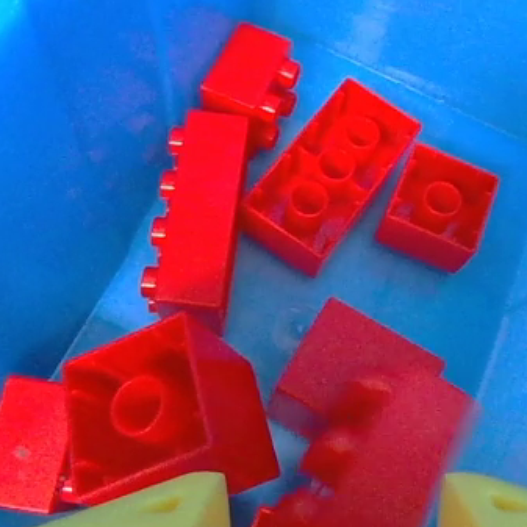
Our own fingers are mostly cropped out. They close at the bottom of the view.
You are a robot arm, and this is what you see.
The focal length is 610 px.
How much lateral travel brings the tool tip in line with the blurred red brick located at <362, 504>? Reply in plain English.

I'd say 0.7 cm to the right.

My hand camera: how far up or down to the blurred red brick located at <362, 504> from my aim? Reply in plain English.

Moving 3.7 cm down aligns it.

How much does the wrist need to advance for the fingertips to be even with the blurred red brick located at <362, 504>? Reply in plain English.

About 3.4 cm, forward only.

